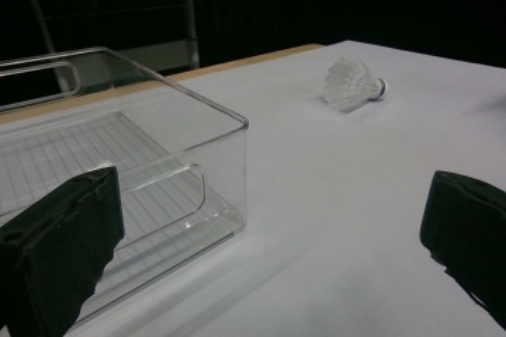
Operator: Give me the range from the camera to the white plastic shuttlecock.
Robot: 364 mm, roughly.
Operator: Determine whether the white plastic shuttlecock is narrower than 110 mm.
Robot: yep
